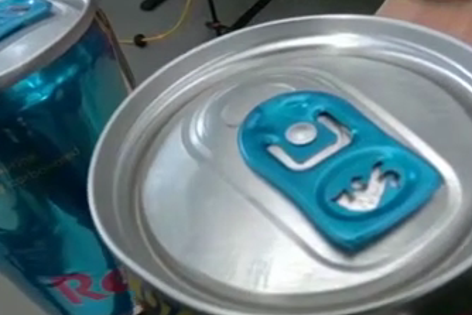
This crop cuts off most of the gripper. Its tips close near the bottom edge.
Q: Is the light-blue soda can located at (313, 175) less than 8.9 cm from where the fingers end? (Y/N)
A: Y
